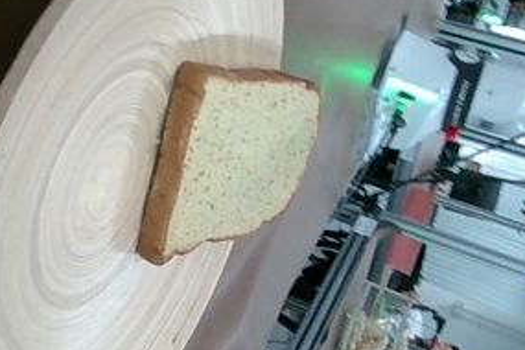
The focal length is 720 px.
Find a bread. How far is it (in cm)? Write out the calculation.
Position in the image: (242, 126)
Edges: (214, 241), (253, 70)
Size in pixels = sqrt((253 - 214)^2 + (241 - 70)^2) = 175 px
Real size: about 10.8 cm
Distance from the camera = focal length * real size / size in pixels = 720 * 10.8 / 175 = 44.4 cm
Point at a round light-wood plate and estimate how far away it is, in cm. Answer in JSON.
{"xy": [58, 332], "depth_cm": 35.7}
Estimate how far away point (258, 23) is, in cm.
42.1
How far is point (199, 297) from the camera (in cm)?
48.6
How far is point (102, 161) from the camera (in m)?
0.353
